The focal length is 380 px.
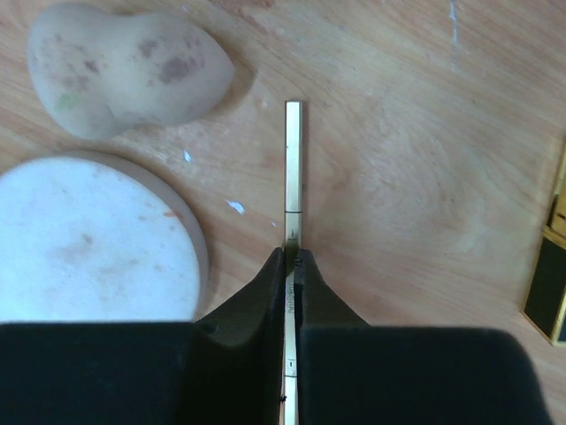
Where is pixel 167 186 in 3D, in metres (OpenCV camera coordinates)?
(-0.043, -0.010, 0.146)

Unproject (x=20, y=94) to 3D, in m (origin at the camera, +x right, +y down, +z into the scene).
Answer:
(-0.094, -0.043, 0.143)

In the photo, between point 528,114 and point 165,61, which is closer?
point 165,61

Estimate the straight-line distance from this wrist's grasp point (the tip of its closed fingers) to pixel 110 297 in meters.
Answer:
0.07

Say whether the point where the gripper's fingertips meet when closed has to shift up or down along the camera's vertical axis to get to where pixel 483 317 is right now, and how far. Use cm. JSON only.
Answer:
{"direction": "down", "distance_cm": 2.6}

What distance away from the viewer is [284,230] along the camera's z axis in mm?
150

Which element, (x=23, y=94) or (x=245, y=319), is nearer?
(x=245, y=319)

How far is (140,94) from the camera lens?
0.355 ft

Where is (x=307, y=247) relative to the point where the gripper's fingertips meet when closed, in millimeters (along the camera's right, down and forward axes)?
(5, -5, 2)

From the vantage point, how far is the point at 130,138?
0.14 meters

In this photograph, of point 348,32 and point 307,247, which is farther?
point 307,247

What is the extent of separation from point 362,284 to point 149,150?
98 mm

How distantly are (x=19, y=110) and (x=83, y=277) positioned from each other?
6.6 centimetres

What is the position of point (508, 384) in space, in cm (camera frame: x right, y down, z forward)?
(1.8, 1.4, 2.9)

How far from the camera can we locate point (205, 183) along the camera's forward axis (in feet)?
0.48

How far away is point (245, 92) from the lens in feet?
0.45

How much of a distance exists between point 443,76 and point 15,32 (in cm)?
14.9

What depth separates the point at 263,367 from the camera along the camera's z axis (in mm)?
63

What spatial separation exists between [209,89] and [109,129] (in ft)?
0.11

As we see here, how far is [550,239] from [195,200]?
0.14m

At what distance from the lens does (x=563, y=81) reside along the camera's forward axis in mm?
126

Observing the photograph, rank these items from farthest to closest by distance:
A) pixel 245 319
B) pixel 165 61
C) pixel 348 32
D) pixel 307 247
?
pixel 307 247
pixel 348 32
pixel 165 61
pixel 245 319

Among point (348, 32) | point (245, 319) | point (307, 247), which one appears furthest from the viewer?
point (307, 247)

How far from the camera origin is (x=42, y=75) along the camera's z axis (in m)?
0.10

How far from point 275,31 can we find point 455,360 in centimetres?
12.4

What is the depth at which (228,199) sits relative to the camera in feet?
0.49

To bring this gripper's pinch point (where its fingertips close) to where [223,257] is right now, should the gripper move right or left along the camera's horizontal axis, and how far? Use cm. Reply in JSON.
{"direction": "left", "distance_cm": 2.8}
